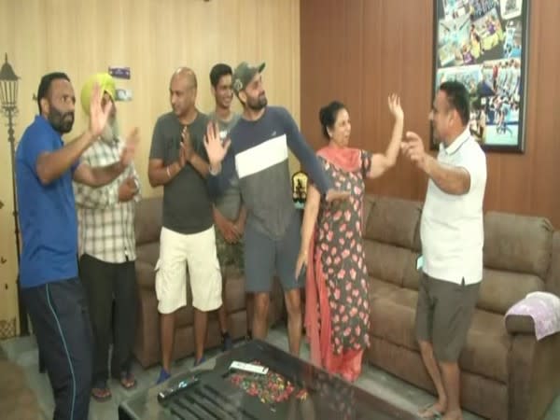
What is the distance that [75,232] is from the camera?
80.4 inches

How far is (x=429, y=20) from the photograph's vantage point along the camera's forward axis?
342 centimetres

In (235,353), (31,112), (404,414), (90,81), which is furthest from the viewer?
(31,112)

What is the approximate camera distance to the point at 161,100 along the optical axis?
385 centimetres

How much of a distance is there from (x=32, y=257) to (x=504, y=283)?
2377 millimetres

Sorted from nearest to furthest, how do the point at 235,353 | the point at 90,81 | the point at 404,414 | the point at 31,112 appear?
the point at 404,414
the point at 235,353
the point at 90,81
the point at 31,112

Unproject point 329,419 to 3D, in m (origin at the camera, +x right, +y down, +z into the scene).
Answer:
(0.17, 0.70, 1.71)

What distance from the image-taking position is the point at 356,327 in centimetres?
259

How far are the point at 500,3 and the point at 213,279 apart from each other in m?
2.33

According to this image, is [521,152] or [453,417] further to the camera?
[521,152]

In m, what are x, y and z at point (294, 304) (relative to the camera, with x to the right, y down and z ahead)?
(0.07, 0.49, 2.62)

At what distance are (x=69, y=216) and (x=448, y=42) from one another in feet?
8.45

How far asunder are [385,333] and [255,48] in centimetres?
266

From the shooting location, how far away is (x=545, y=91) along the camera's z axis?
288 cm

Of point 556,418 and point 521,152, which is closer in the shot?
point 556,418

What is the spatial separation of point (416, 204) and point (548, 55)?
116cm

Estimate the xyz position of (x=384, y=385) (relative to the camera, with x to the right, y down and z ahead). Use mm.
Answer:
(583, 980, 2844)

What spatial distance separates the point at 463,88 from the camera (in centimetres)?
222

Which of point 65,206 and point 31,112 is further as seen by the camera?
point 31,112

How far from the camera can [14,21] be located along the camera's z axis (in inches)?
127

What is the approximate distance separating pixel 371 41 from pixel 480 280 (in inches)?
87.7

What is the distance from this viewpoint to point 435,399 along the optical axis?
106 inches

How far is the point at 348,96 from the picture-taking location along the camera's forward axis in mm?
4078
